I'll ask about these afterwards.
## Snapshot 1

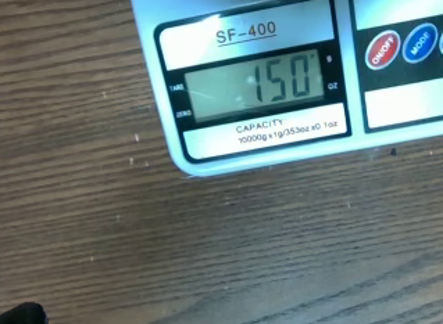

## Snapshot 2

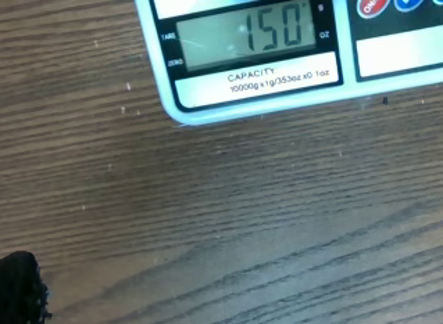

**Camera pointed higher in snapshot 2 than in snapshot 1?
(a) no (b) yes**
(a)

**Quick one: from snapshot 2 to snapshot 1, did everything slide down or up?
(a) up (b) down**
(b)

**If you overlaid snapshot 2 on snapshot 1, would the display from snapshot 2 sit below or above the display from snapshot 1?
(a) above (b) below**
(a)

